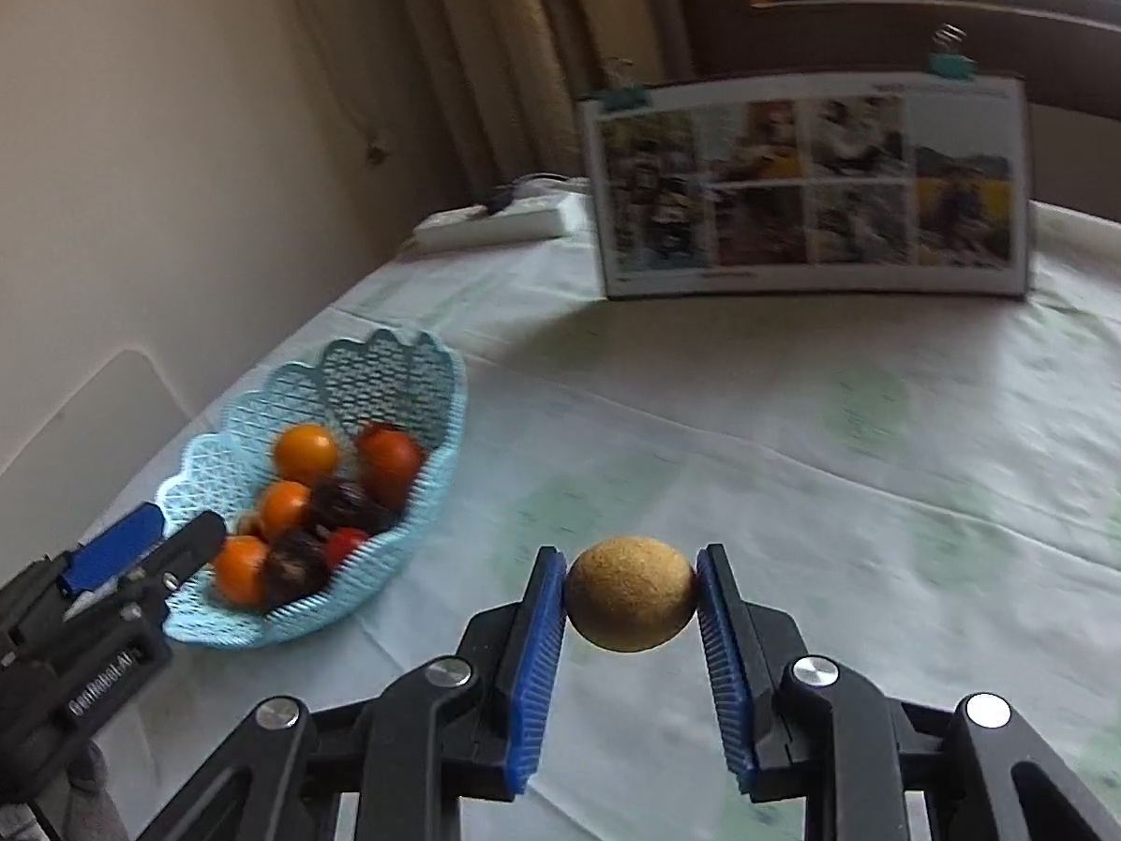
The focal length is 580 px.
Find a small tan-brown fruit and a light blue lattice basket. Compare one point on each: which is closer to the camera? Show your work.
Small tan-brown fruit: pixel (628, 594), depth ≈ 10.9 cm
Light blue lattice basket: pixel (399, 379), depth ≈ 32.6 cm
Depths: 10.9 < 32.6
Answer: small tan-brown fruit
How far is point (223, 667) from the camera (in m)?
0.225
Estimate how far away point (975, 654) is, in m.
0.164
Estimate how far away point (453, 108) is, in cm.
79.4
